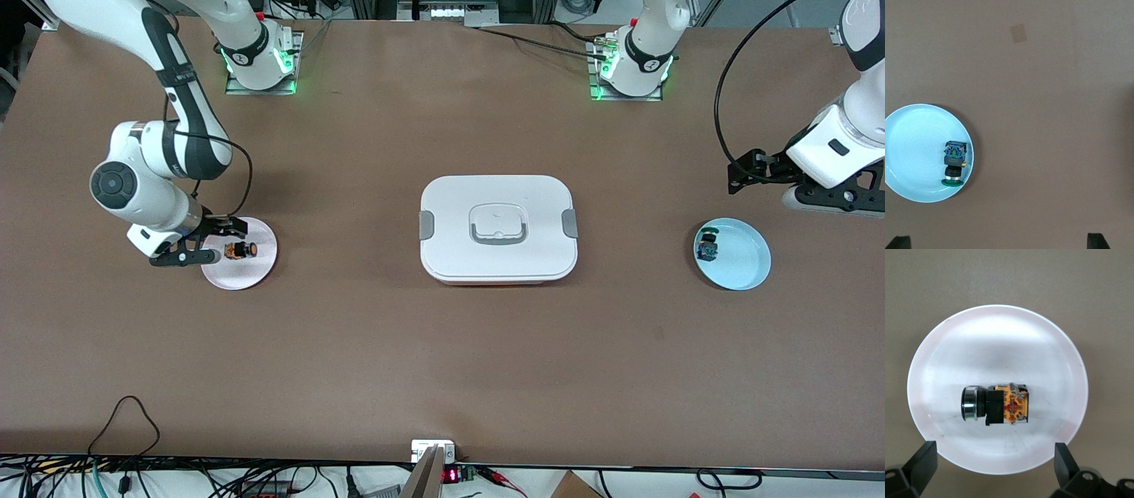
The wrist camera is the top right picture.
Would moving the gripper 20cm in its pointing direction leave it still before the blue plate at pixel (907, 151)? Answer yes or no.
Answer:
yes
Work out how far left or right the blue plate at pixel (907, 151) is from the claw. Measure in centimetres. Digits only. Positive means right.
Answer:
-20.0
